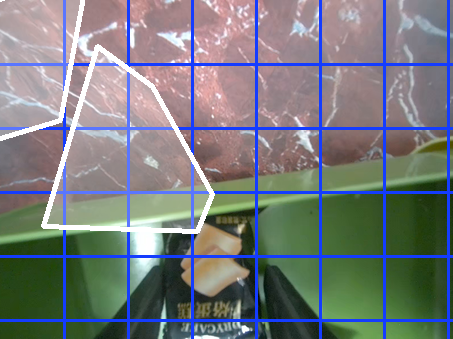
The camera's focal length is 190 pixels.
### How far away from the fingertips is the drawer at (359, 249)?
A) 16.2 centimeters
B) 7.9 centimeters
B) 7.9 centimeters

